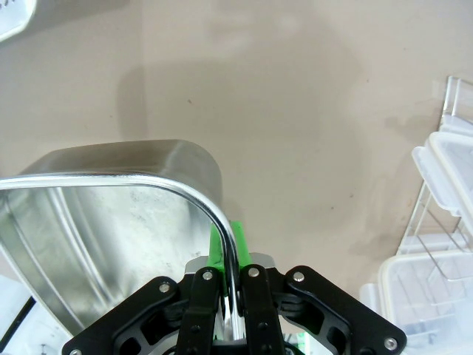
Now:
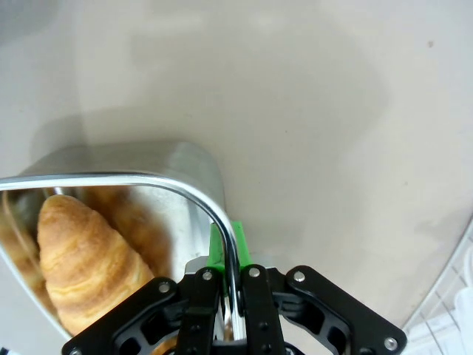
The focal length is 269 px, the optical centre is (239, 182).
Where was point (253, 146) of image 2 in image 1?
[268, 51]
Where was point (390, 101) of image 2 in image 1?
[346, 30]
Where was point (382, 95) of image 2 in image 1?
[340, 26]
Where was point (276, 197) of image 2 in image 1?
[281, 84]
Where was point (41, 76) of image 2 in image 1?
[149, 12]
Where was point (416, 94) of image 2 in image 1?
[363, 26]
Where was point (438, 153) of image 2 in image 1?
[388, 65]
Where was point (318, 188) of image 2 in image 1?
[306, 79]
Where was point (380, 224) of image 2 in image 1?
[354, 113]
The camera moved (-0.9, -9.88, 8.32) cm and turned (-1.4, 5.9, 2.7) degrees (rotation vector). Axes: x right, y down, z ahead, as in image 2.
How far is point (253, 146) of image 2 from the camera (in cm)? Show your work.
In image 1: (268, 51)
Lens distortion: too large to triangulate
Depth by eye ≈ 12.2 cm
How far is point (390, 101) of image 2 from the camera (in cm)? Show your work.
In image 1: (346, 30)
Lens distortion: too large to triangulate
Depth by eye ≈ 11.3 cm
